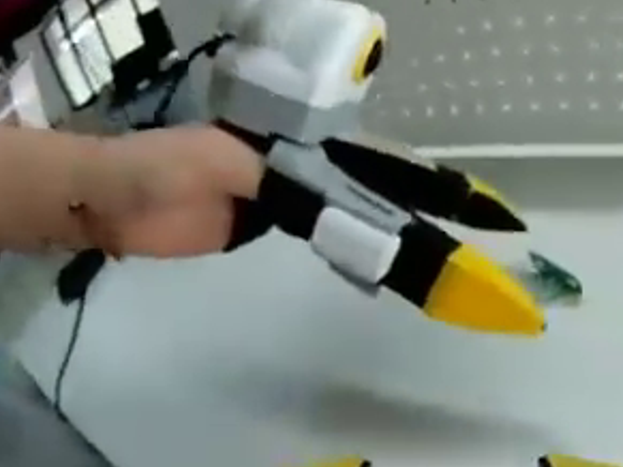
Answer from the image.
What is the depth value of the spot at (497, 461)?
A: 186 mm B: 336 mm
A
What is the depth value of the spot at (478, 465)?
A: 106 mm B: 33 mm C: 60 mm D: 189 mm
D
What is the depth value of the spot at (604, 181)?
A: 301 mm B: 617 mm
A
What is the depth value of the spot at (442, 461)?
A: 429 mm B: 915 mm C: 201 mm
C
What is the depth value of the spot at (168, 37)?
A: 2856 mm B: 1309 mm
A
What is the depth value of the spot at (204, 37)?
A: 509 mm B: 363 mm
A
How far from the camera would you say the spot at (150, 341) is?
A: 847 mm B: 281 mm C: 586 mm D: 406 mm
D
